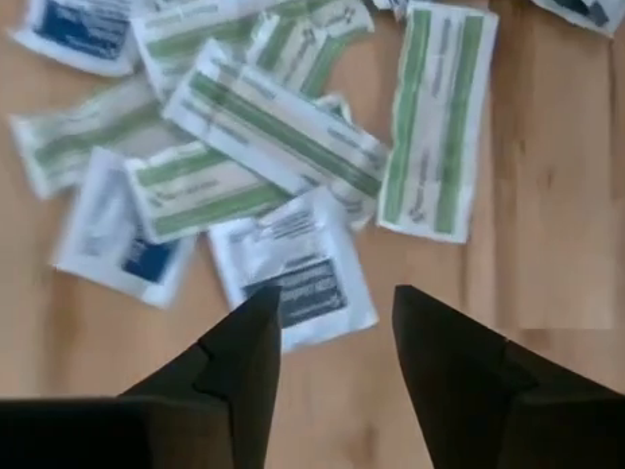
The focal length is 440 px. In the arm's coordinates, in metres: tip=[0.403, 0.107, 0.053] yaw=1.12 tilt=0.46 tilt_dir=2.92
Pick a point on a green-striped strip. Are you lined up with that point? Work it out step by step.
Green-striped strip: at (272, 134)
Where the gripper would land: (345, 287)
Error right in the picture ≈ -0.028 m
Error up in the picture ≈ 0.060 m
Picture right, in the arm's axes = (cos(yaw), sin(yaw)) = (cos(1.12), sin(1.12)) = (0.436, 0.900)
Picture up, in the arm's axes = (-sin(yaw), cos(yaw)) = (-0.900, 0.436)
Move = error right × picture right + error up × picture up = -0.028 × (0.436, 0.900) + 0.060 × (-0.900, 0.436) = (-0.066, 0.001) m
Goal = tip + move = (0.403, 0.107) + (-0.066, 0.001) = (0.337, 0.108) m
Length of the move = √((-0.066)² + 0.001²) = 0.066 m
Lined up (within 0.02 m)? 0.066 ≥ 0.02, so no
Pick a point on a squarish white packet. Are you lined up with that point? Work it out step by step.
Squarish white packet: at (292, 266)
Where the gripper would land: (345, 287)
Error right in the picture ≈ -0.020 m
Error up in the picture ≈ 0.008 m
Picture right, in the arm's axes = (cos(yaw), sin(yaw)) = (cos(1.12), sin(1.12)) = (0.436, 0.900)
Picture up, in the arm's axes = (-sin(yaw), cos(yaw)) = (-0.900, 0.436)
Move = error right × picture right + error up × picture up = -0.020 × (0.436, 0.900) + 0.008 × (-0.900, 0.436) = (-0.016, -0.015) m
Goal = tip + move = (0.403, 0.107) + (-0.016, -0.015) = (0.387, 0.092) m
Length of the move = √((-0.016)² + (-0.015)²) = 0.022 m
Lined up (within 0.02 m)? 0.022 ≥ 0.02, so no
